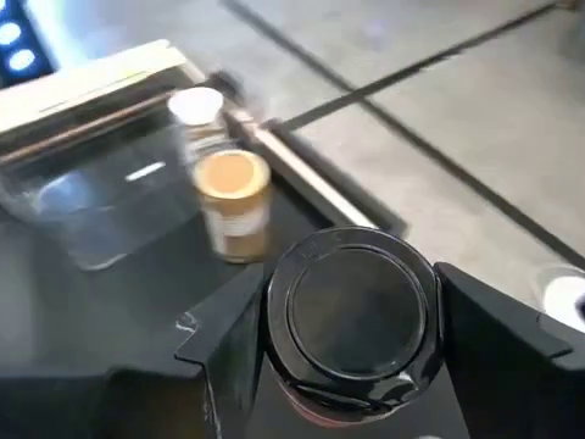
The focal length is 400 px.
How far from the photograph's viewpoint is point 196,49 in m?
2.180

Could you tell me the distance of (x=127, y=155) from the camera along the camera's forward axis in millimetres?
515

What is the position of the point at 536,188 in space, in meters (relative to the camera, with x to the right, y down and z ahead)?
(1.087, -0.138, 1.678)

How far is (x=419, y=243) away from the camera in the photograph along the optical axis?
145.7cm

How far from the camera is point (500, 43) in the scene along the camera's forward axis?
8.042ft

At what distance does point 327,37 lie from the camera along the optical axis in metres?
2.378

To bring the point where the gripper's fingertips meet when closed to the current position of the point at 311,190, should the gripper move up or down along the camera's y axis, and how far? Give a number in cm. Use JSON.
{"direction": "up", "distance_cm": 5.2}

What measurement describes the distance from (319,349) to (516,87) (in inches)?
100.29

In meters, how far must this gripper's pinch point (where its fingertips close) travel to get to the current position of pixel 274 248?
0.338

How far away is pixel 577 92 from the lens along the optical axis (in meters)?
2.152

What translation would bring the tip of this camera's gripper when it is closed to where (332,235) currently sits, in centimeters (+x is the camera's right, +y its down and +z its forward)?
(-0.8, -1.3, -0.9)

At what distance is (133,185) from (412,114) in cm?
174.9

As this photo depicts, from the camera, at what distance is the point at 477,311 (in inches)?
3.03

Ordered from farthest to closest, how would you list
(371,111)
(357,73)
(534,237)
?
(357,73)
(371,111)
(534,237)

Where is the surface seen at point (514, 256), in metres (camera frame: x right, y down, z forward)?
(0.841, 0.140, 1.437)

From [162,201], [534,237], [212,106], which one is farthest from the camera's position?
[534,237]

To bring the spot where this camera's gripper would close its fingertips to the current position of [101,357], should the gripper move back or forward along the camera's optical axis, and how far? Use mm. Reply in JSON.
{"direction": "forward", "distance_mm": 259}

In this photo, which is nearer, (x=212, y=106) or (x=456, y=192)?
(x=212, y=106)

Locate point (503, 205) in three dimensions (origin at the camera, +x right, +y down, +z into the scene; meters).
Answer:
(0.892, -0.059, 1.606)

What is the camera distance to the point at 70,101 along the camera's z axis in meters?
0.562

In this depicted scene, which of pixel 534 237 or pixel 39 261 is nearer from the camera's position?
pixel 39 261

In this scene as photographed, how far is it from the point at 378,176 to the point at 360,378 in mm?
1640

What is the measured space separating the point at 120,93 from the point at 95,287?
297 mm

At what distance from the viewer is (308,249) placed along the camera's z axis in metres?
0.098

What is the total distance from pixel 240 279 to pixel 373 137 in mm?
1814

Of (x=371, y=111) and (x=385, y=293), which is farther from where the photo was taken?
(x=371, y=111)

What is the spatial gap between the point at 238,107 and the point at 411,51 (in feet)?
7.003
